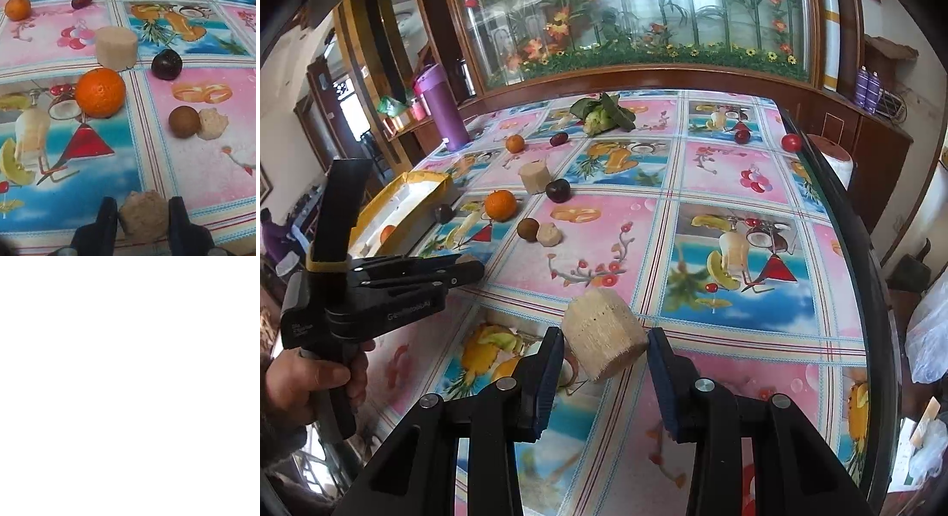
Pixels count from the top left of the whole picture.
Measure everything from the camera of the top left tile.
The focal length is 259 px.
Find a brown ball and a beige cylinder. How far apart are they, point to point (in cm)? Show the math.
Brown ball: at (184, 122), depth ≈ 16.4 cm
Beige cylinder: at (116, 48), depth ≈ 19.2 cm
Gap in the image plane ≈ 7.5 cm
Depth gap = 19.2 − 16.4 = 2.8 cm
Distance = √(gap in the image plane² + depth gap²) = √(7.5² + 2.8²) = 8.0 cm
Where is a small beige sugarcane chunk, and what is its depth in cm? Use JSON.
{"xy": [144, 215], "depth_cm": 11.1}
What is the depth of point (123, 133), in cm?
17.6
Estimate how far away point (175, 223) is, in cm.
9.8
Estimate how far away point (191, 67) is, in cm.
22.6
